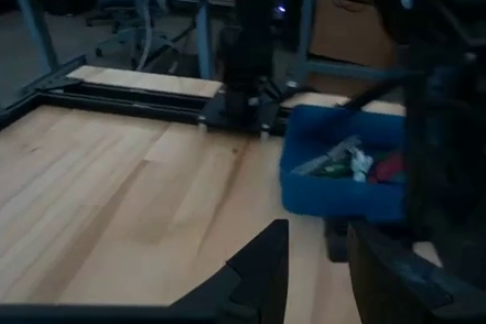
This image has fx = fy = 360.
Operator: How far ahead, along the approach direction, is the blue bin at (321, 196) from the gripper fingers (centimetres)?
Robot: 31 centimetres
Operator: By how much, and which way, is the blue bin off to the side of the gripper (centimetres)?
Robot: right: 3 centimetres
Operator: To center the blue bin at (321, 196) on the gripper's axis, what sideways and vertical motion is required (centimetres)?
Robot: right: 3 centimetres, then down: 12 centimetres
